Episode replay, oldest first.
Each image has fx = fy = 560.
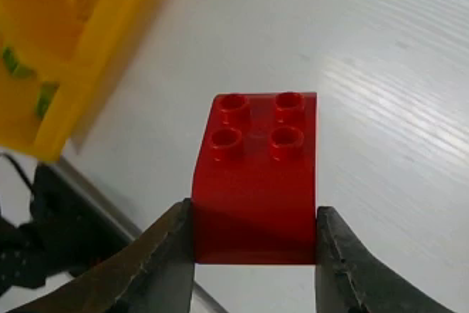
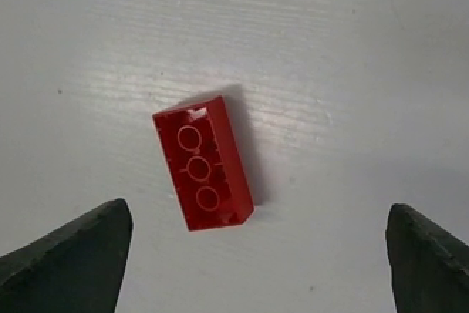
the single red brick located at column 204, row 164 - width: 1.5 in
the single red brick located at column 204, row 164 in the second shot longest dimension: 2.5 in
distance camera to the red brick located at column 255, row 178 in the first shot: 5.6 in
